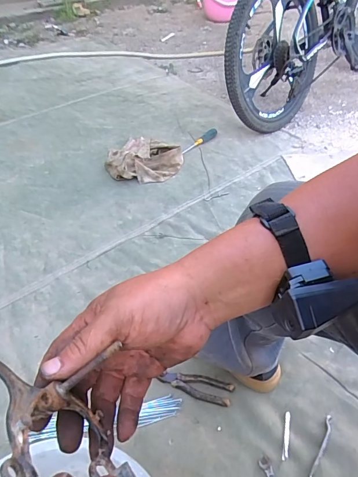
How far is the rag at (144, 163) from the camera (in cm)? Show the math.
Edges: (107, 155), (182, 165)
Actual span across the line of sight ≈ 26.8 cm
Span in pixels = √((182 - 107)² + (165 - 155)²) = 76 px
Focal length ≈ 360 px
Distance = focal length · actual span / span in pixels = 360 · 26.8 / 76 = 126.9 cm
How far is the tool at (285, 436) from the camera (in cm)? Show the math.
Edges: (288, 411), (284, 461)
Actual span across the line of sight ≈ 9.3 cm
Span in pixels = √((288 - 284)² + (461 - 411)²) = 50 px
Distance = focal length · actual span / span in pixels = 360 · 9.3 / 50 = 67.0 cm
